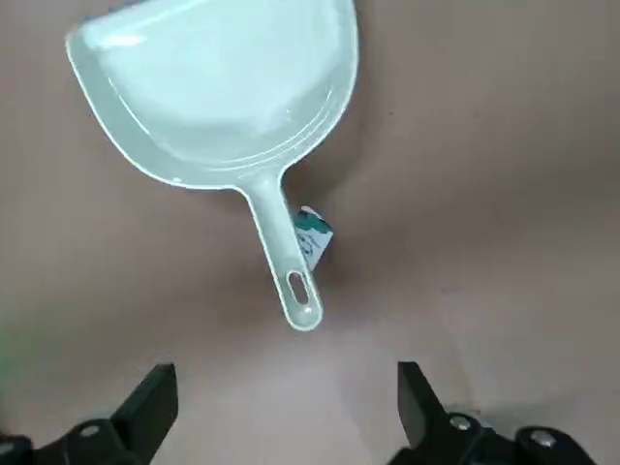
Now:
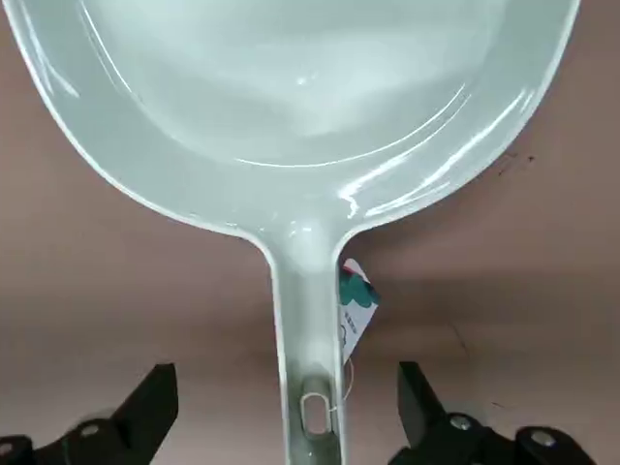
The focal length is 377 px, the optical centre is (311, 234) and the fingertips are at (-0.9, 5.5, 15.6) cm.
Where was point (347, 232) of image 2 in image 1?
[284, 166]
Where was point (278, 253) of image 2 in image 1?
[249, 190]
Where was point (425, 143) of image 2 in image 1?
[319, 125]
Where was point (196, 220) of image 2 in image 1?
[199, 186]
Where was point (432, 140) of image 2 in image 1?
[323, 122]
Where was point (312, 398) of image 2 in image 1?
[292, 275]
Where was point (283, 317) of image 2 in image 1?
[261, 228]
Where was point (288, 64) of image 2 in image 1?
[236, 100]
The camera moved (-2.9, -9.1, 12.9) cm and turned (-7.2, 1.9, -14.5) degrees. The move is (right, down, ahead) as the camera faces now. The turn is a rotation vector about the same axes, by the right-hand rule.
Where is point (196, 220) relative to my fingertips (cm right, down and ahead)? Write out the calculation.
In image 1: (199, 186)
Lens distortion: small
With the camera's turn undone = (199, 186) rotated by (7.2, -1.9, 14.5) degrees = (204, 107)
Parallax in y = 107 - 220 = -113 px
Pixels from centre = 107 - 234 = -127 px
Depth = (focal length * move down - pixels from centre * move ahead) / parallax = (377 * (-9.1) - (-127) * 12.9) / (-113) = (-3430.7 - (-1638.3)) / (-113) = -1792.4 / (-113) = 15.9 cm
Right of the camera = (x - centre x) * depth / focal length = (196 - 311) * 15.9 / 377 = -4.9 cm
Down from the camera = (y - centre y) * depth / focal length = (220 - 234) * 15.9 / 377 = -0.6 cm
Offset = (right, down, depth) - fingertips = (-4.9, -0.6, 15.9) - (-0.9, 5.5, 15.6) = (-4.0, -6.1, 0.3) cm
Between the fingers? no
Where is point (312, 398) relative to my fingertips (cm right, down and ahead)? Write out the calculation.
In image 1: (292, 275)
Lens distortion: small
With the camera's turn undone = (292, 275) rotated by (7.2, -1.9, 14.5) degrees = (276, 220)
Parallax in y = 220 - 398 = -178 px
Pixels from centre = 220 - 234 = -14 px
Depth = (focal length * move down - pixels from centre * move ahead) / parallax = (377 * (-9.1) - (-14) * 12.9) / (-178) = (-3430.7 - (-180.6)) / (-178) = -3250.1 / (-178) = 18.3 cm
Right of the camera = (x - centre x) * depth / focal length = (312 - 311) * 18.3 / 377 = 0.0 cm
Down from the camera = (y - centre y) * depth / focal length = (398 - 234) * 18.3 / 377 = 8.0 cm
Offset = (right, down, depth) - fingertips = (0.0, 8.0, 18.3) - (-0.9, 5.5, 15.6) = (0.9, 2.5, 2.7) cm
Between the fingers? no
